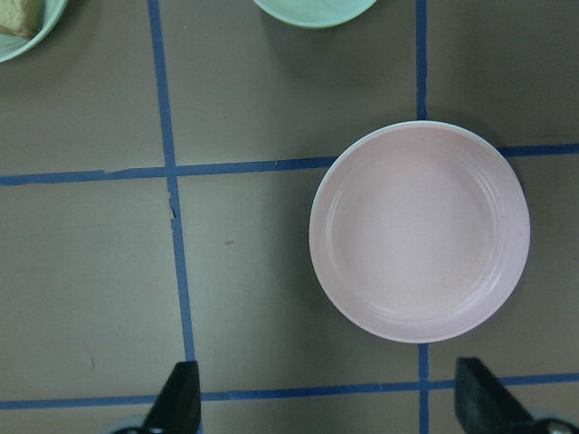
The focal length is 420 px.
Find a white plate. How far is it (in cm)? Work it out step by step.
Position in the image: (421, 228)
Edge pixels: (419, 121), (419, 342)
Span in the image = 342 - 121 = 221 px
True span ~ 21.0 cm
Depth = focal length * true span / span in the image = 420 * 21.0 / 221 = 39.9 cm
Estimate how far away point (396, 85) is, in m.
0.40
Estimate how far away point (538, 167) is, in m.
0.41
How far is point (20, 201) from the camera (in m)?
0.42
